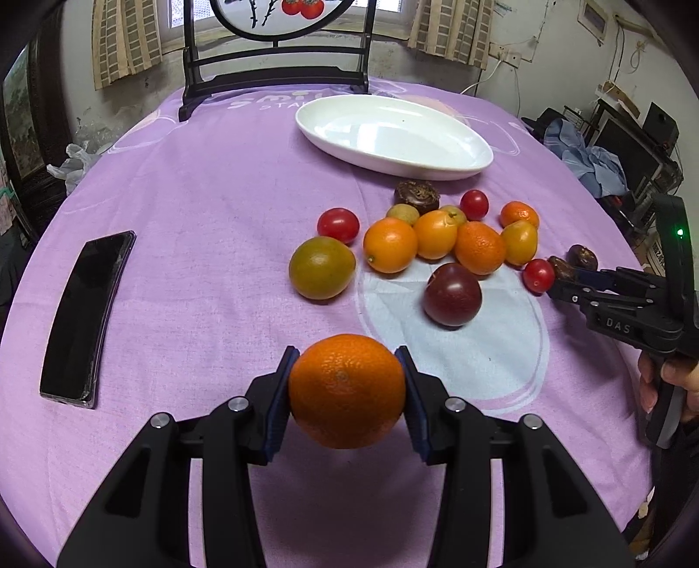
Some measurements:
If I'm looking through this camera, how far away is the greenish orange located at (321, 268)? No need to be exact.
0.15 m
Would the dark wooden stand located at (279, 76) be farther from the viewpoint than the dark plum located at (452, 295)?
yes
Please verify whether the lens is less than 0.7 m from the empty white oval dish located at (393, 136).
yes
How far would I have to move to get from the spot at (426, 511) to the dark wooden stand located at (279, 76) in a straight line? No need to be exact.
0.62 m
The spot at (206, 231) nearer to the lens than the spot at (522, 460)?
no
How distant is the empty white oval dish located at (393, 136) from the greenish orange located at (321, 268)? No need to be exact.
0.27 m
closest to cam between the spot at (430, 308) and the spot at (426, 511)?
the spot at (426, 511)
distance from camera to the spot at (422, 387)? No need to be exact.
0.09 m
